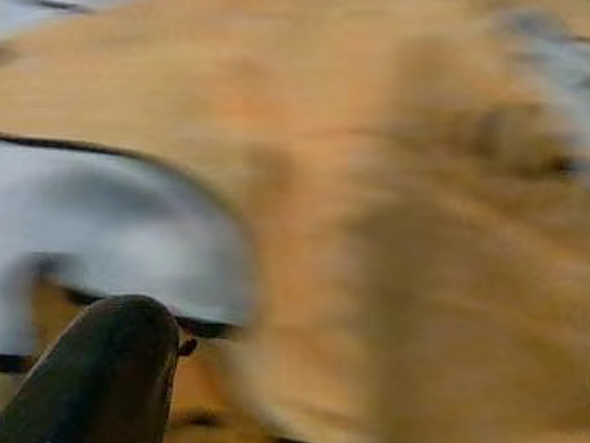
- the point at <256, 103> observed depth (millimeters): 286
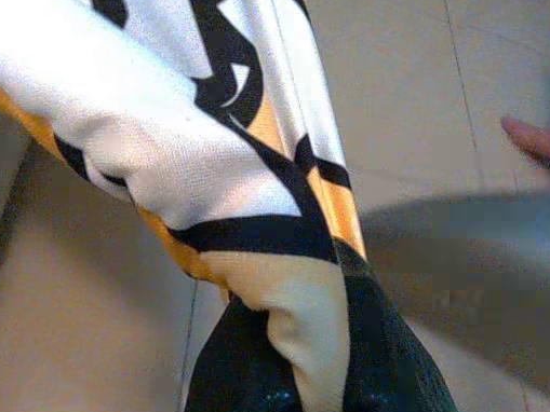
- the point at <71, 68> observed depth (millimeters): 66
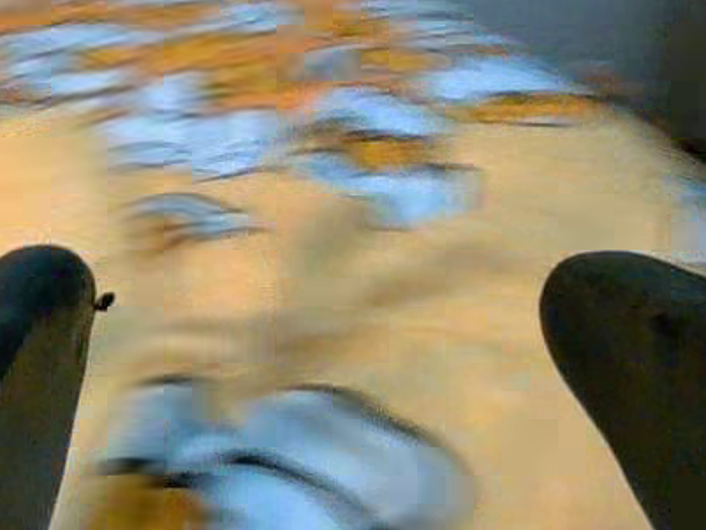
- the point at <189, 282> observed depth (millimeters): 346
